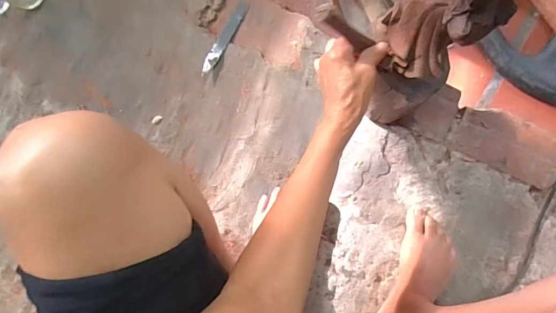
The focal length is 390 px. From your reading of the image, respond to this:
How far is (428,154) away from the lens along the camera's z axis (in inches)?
24.57

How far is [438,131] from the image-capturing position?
629 mm

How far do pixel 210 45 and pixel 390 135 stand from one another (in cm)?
32.7

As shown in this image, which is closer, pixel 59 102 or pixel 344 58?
pixel 344 58

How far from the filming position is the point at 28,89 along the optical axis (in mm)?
662

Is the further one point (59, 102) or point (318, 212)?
point (59, 102)

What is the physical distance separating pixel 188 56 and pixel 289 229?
1.265ft

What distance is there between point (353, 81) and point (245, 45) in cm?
26.8

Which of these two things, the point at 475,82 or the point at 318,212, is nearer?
the point at 318,212

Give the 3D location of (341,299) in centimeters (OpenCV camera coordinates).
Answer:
(10.1, 22.8, 60.9)

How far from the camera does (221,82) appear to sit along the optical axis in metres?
0.65

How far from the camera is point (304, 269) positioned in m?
0.38

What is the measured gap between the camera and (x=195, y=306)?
29.9 cm

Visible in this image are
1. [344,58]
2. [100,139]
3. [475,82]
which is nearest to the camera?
[100,139]

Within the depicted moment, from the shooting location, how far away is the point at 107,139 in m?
0.26

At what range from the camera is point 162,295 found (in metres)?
0.28

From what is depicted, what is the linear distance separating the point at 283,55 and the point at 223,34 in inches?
4.08

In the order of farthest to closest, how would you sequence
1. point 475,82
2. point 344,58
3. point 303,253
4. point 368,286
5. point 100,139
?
1. point 475,82
2. point 368,286
3. point 344,58
4. point 303,253
5. point 100,139

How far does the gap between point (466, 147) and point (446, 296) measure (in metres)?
0.24

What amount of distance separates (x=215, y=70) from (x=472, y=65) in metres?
0.46

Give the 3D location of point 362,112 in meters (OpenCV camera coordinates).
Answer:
(0.095, -0.050, 0.442)

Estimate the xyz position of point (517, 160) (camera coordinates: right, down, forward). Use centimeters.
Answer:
(38.0, 0.7, 61.2)

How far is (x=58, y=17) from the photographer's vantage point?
66.3 cm
